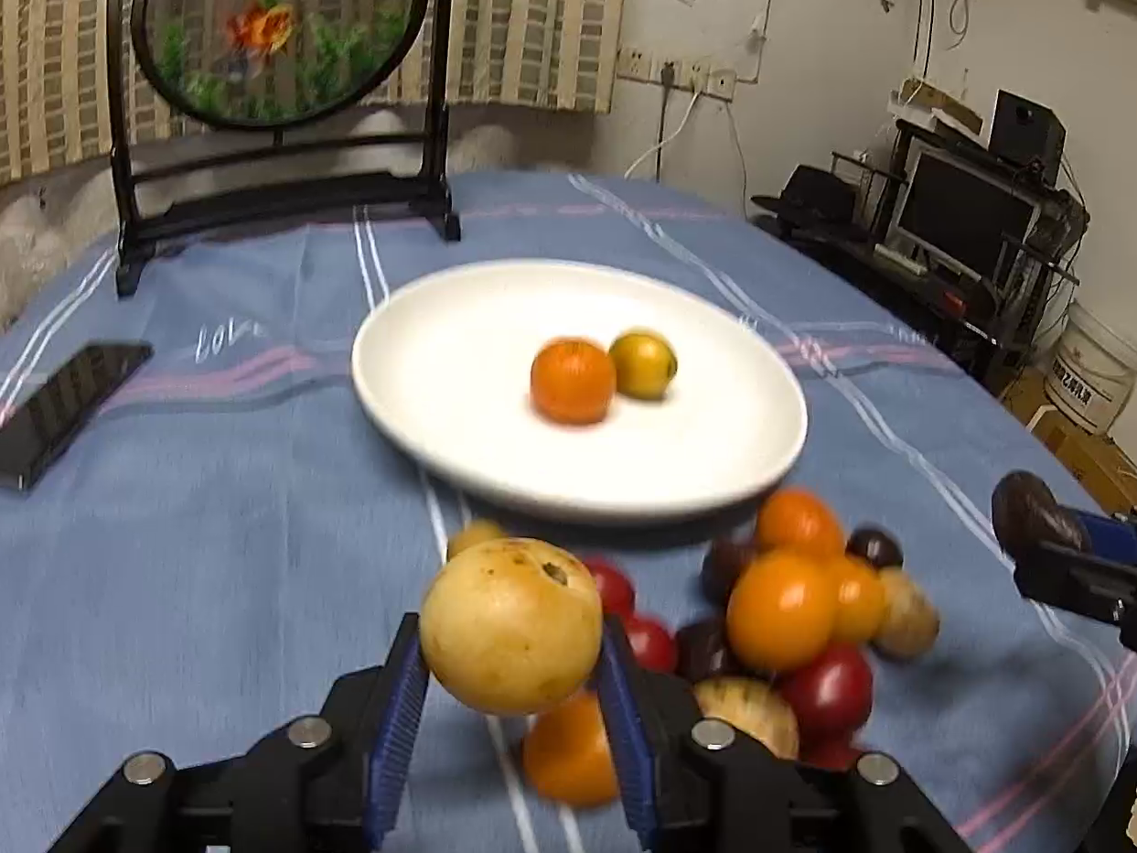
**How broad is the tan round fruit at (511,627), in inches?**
approx. 1.4 inches

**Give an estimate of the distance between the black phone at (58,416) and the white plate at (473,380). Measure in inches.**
approx. 10.5 inches

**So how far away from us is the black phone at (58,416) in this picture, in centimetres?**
approx. 26.7 centimetres

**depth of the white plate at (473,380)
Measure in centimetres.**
approx. 32.1 centimetres

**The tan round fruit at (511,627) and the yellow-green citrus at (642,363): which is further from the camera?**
the yellow-green citrus

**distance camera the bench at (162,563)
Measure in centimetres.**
approx. 20.8 centimetres

